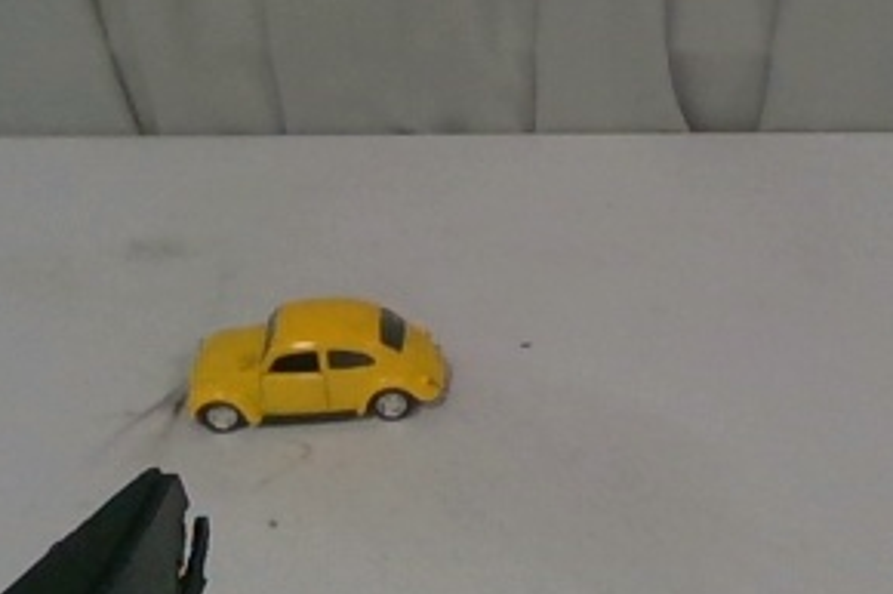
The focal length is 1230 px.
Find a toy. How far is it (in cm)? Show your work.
Location: (324, 358)
Endpoints: (195, 371), (438, 353)
Size in pixels = sqrt((438 - 195)**2 + (371 - 353)**2) = 244 px
Physical size ~ 9.4 cm
Distance = focal length * physical size / size in pixels = 1230 * 9.4 / 244 = 47.4 cm
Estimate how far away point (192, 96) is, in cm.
66.2
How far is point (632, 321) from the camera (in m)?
0.551
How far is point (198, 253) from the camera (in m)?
0.593
